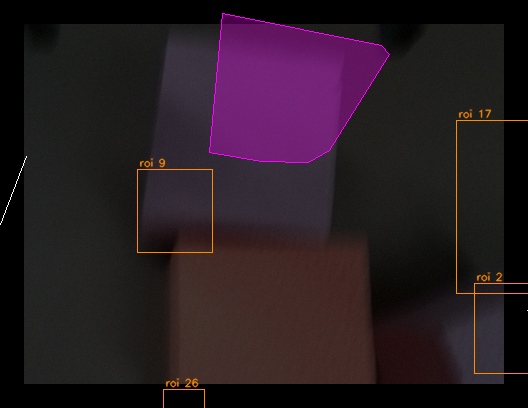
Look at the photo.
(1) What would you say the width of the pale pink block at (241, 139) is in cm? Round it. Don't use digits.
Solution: Six centimetres
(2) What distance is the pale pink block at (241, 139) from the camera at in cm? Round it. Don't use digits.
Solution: Eighteen centimetres
